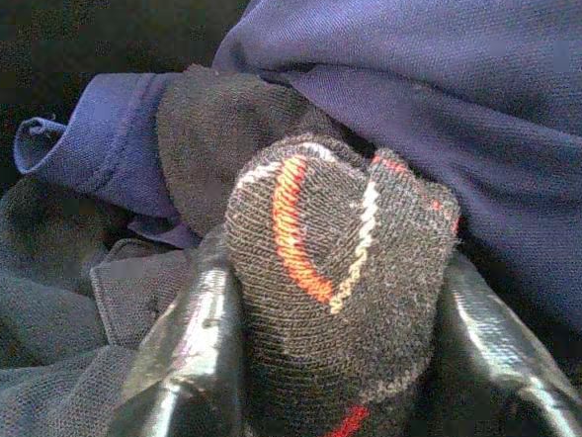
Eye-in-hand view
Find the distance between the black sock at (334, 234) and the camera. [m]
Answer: about 0.066m
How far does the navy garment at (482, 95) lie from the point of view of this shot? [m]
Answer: about 0.077m
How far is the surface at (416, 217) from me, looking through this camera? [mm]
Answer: about 67mm
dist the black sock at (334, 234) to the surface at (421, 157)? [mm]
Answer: about 32mm
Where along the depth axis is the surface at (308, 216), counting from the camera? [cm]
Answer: about 6.6cm
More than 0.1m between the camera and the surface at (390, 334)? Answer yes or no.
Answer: no
